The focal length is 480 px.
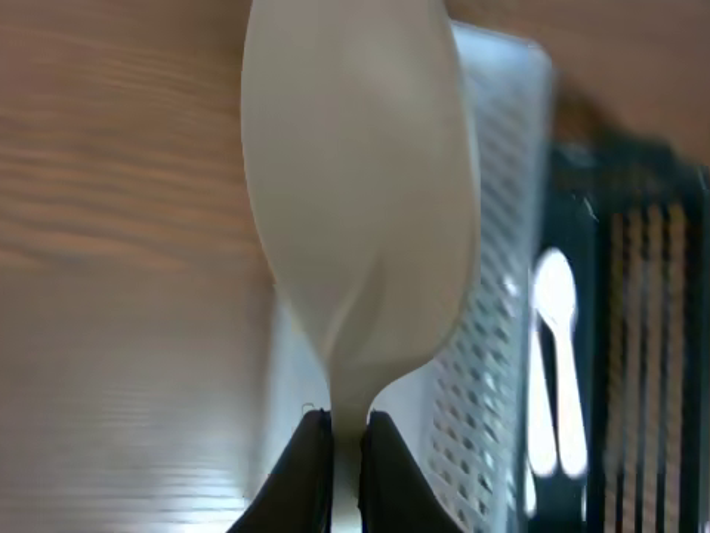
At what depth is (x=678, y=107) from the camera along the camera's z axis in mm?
389

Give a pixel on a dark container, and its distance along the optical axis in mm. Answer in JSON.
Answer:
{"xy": [635, 296], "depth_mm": 334}

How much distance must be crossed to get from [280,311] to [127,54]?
0.18 m

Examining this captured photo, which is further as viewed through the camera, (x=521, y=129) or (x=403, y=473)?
(x=521, y=129)

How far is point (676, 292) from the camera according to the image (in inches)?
12.19

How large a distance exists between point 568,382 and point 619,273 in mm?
86

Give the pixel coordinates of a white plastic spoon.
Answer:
[361, 193]

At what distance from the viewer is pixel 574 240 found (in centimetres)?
35.7

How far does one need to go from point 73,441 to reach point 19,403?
0.123 feet

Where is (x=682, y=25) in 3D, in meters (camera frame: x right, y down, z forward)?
(0.263, -0.193, 0.390)

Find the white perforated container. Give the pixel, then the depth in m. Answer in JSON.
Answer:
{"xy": [503, 222], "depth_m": 0.273}

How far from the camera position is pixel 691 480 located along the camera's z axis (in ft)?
0.97

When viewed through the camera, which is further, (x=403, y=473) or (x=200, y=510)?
(x=200, y=510)

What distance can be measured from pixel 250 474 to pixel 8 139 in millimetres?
249

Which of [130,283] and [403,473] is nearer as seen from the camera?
[403,473]

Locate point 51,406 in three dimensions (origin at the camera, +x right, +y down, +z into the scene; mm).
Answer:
(-180, 83, 276)

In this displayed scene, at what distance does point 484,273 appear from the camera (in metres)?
0.29

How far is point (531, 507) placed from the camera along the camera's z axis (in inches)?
13.65

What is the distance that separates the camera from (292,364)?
1.015 feet

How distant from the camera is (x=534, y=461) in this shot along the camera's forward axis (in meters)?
0.35
